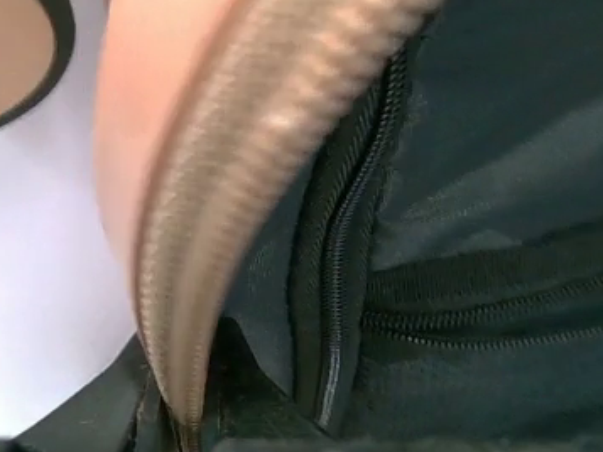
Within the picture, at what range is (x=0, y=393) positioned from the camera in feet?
1.04

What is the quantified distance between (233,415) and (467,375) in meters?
0.18

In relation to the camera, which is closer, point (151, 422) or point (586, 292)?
point (151, 422)

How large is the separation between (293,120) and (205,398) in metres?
0.05

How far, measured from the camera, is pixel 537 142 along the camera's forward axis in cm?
25.2

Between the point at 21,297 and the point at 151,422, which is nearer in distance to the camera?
the point at 151,422

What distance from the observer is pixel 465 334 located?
0.25 meters

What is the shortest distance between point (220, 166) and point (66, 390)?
0.30m

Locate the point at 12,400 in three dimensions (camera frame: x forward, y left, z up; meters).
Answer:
(0.326, 0.151, -0.091)

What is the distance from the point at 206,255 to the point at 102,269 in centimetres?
20.1

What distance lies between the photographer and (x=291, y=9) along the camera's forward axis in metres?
0.07

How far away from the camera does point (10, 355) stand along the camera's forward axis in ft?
0.96

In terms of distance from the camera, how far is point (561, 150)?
0.834ft

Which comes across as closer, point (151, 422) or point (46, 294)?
point (151, 422)

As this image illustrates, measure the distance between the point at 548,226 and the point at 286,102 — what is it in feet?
0.69

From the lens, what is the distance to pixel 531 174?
0.25 metres

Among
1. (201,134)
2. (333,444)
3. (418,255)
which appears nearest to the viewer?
(333,444)

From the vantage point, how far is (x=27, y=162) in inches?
8.41

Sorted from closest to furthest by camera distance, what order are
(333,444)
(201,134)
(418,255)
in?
(333,444), (201,134), (418,255)

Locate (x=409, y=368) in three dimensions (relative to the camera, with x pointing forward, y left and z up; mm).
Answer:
(242, -38, -52)

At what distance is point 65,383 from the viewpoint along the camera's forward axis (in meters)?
0.33

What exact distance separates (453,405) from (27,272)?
172 mm

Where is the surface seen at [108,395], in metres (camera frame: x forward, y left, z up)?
(0.096, 0.029, -0.026)
